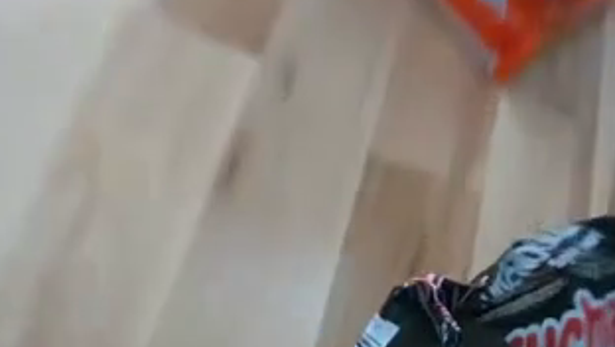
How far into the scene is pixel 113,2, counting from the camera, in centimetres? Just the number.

21.9

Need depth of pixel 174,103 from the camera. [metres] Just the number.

0.208

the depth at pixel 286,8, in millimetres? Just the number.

236

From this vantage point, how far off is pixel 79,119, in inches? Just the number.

7.8

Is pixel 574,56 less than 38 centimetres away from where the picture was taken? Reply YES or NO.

YES

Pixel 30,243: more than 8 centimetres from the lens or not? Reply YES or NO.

YES

